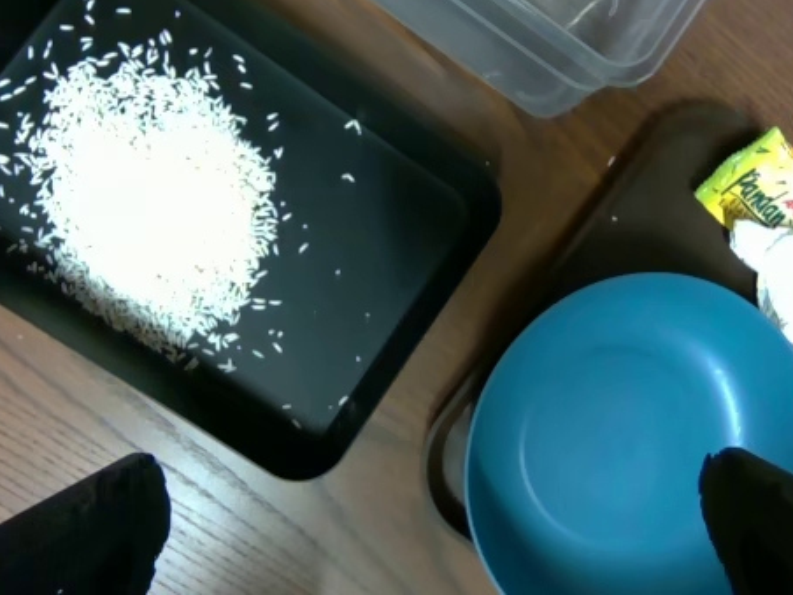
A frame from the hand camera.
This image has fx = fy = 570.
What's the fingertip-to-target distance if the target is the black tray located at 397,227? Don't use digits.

twenty-four centimetres

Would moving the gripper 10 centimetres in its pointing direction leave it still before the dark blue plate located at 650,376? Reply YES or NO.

YES

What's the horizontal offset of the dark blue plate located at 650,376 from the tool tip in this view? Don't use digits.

thirteen centimetres right

